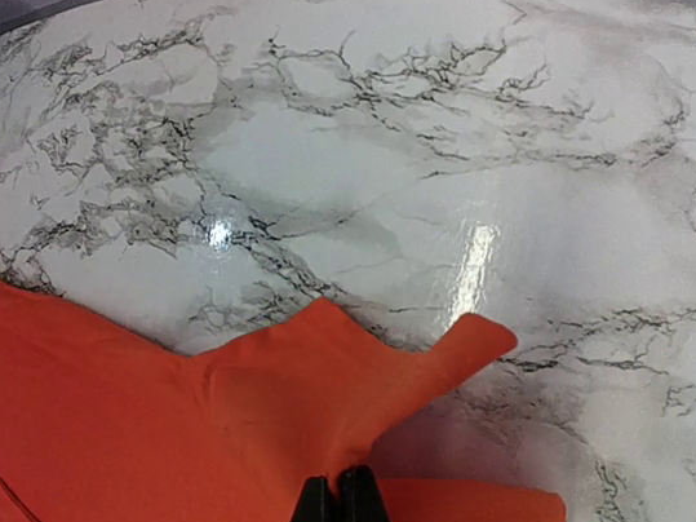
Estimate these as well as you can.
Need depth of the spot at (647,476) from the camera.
16.2cm or so.
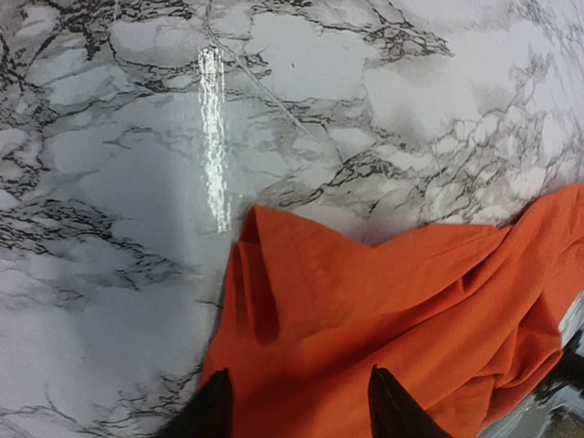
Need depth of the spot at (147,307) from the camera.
11.5cm or so.
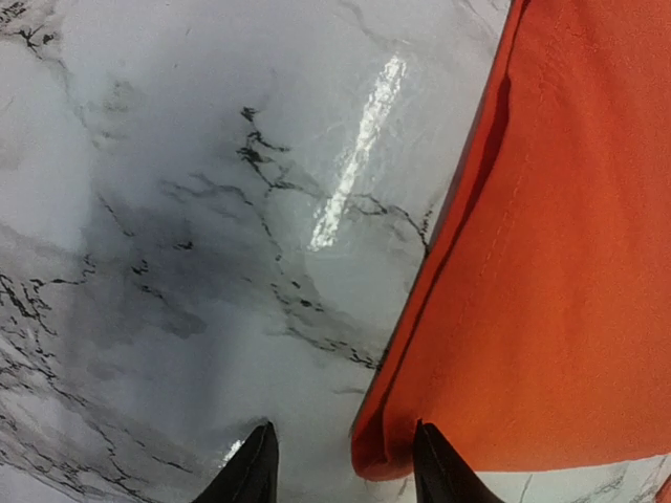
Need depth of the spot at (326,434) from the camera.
9.9cm or so.
